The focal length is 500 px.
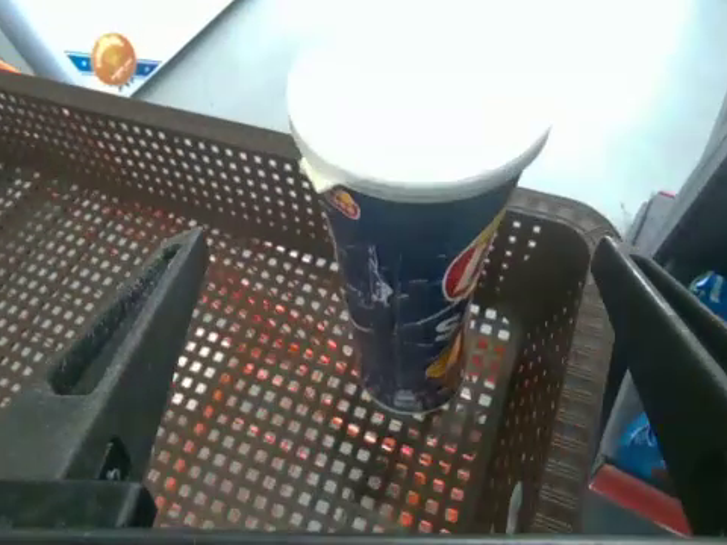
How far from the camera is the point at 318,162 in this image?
5.57 inches

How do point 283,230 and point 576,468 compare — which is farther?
point 283,230

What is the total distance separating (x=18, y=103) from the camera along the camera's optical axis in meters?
0.36

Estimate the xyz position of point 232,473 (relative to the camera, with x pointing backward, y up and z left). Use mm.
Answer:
(-287, -114, 75)

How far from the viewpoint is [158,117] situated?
0.33m

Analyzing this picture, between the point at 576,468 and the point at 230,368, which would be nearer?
the point at 576,468

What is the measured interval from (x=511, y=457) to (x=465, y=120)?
0.18m

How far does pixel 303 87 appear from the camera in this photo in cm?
15.0

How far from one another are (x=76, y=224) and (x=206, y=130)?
152 millimetres

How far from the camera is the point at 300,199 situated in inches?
12.74

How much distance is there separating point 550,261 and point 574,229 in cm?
2.4

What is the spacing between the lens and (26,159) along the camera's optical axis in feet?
1.32

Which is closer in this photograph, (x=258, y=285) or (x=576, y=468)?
(x=576, y=468)

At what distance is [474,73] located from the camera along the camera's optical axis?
0.15 m

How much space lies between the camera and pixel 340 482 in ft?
0.93

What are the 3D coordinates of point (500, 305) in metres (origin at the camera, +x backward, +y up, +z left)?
(-0.330, -0.021, -0.088)

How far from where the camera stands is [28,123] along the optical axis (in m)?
0.37

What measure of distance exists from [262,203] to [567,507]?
0.24 metres

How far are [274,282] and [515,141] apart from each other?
23.9 cm

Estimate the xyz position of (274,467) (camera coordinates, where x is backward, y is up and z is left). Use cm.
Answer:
(-28.8, -11.1, 5.1)
